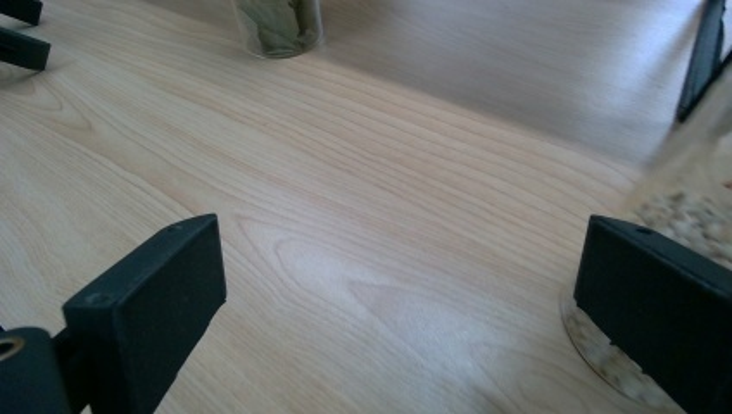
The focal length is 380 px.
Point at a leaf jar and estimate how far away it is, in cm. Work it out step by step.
Position in the image: (278, 26)
Edges: (239, 29), (321, 29)
Span in pixels = 321 - 239 = 82 px
Real span ≈ 6.2 cm
Depth = focal length * real span / span in pixels = 380 * 6.2 / 82 = 28.7 cm
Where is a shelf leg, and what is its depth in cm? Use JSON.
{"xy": [703, 59], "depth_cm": 25.4}
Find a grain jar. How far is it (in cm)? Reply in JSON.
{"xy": [682, 207], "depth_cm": 12.1}
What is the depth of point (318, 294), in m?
0.17
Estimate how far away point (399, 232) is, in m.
0.18
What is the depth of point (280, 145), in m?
0.23
